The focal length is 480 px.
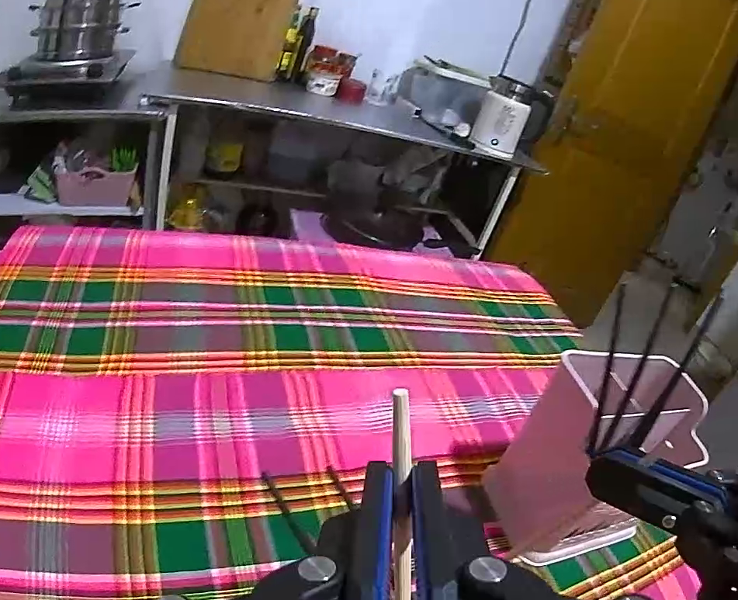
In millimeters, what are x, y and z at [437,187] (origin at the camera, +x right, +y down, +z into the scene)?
(242, -412, 1691)

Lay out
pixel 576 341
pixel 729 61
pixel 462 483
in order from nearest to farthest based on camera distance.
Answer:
1. pixel 462 483
2. pixel 576 341
3. pixel 729 61

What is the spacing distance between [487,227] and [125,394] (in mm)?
1346

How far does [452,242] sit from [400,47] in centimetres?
72.5

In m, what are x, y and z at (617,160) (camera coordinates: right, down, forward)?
(0.924, -0.555, 1.583)

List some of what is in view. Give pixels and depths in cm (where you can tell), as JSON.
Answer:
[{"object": "pale wooden chopstick", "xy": [401, 431]}, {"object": "plaid-covered bench", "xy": [101, 415], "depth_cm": 31.6}, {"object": "pink divided holder", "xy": [535, 477], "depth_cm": 31.5}]

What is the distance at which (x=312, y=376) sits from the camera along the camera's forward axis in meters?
0.416

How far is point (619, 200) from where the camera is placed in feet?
5.654

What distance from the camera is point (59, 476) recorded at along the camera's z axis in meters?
0.262

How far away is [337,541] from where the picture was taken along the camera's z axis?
0.085m

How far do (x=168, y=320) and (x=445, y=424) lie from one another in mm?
274

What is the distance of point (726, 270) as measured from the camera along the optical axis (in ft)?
8.032

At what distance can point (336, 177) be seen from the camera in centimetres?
158.0

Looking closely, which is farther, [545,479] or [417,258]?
[417,258]

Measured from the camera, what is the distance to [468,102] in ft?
4.686

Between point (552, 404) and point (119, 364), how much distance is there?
0.345 m

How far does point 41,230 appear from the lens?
1.602 feet

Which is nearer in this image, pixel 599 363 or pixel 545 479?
pixel 545 479
